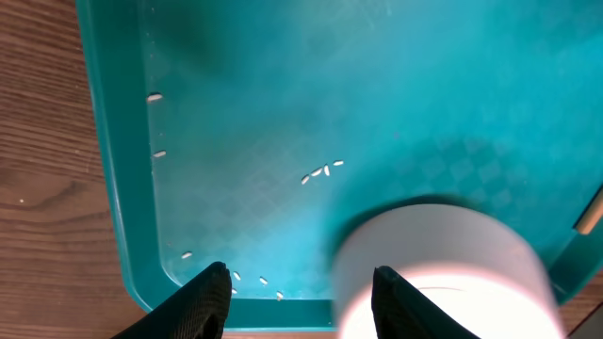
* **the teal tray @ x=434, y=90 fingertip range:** 107 millimeters.
